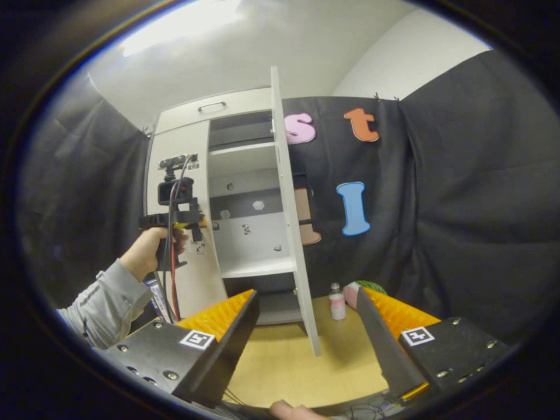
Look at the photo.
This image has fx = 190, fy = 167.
**What's the camera depth reading for the spot at pixel [298, 108]? Report lengths in cm. A rough figure will do.**
99 centimeters

**How far from the camera would you say the spot at pixel [410, 192] is? Report lengths in cm. A rough figure will do.**
90 centimeters

**How far from the camera would you say the spot at pixel [202, 174] is? Report lengths in cm. A rough figure will do.**
57 centimeters

**What's the z-distance of the spot at pixel [272, 258] from the camera? Report lengths in cm. A rough figure will do.**
78 centimeters

**Find the distance between the spot at pixel [357, 186] and the camera. Report lengths in cm. A rough figure will do.**
92 centimeters

**Say how far the spot at pixel [262, 171] is from the spot at pixel [311, 294]. Report lengths in cm. A rough figure will do.**
79 centimeters

**Where along the depth axis is the spot at pixel [311, 294], counting from the camera? Report lengths in cm. A rough figure will do.**
95 centimeters

